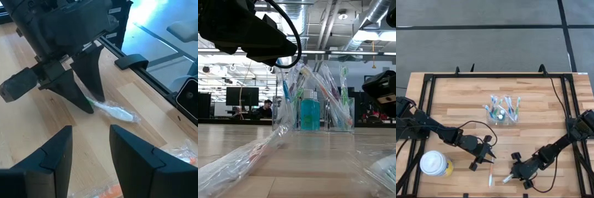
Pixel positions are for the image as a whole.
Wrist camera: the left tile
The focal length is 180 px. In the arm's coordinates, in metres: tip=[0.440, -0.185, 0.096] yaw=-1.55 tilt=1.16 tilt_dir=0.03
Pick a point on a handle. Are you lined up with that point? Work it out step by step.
Handle: pixel (101, 105)
Going straight down, the gripper lands at: (89, 192)
Offset right in the picture ≈ 0.023 m
Offset up in the picture ≈ 0.117 m
Picture right, in the arm's axes = (cos(yaw), sin(yaw)) = (cos(-1.55), sin(-1.55)) = (0.021, -1.000)
Picture up, in the arm's axes = (-sin(yaw), cos(yaw)) = (1.000, 0.021)
Move = offset right · picture right + offset up · picture up = 0.023 · (0.021, -1.000) + 0.117 · (1.000, 0.021) = (0.117, -0.021) m
Target = tip + move = (0.440, -0.185) + (0.117, -0.021) = (0.557, -0.206) m
Distance to move = √(0.117² + (-0.021)²) = 0.119 m
Lined up (within 0.02 m)? 0.119 ≥ 0.02, so no
